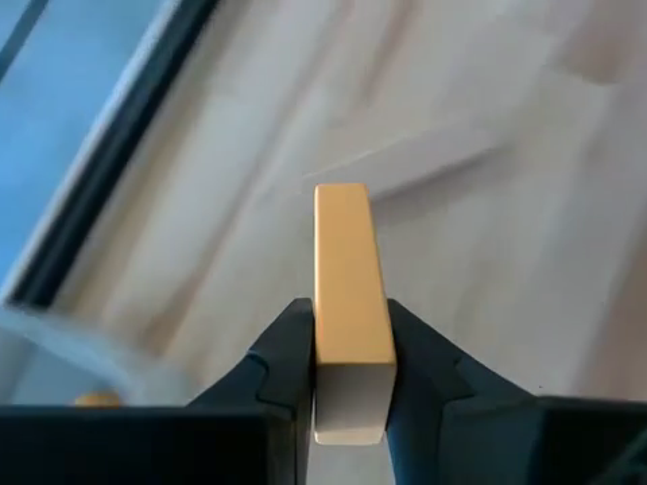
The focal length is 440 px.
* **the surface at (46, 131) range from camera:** 1.45 m
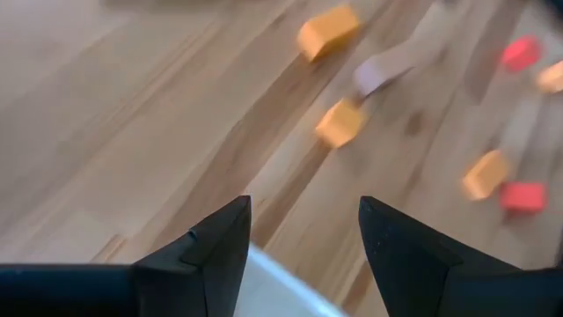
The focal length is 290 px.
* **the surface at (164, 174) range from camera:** 0.23 m
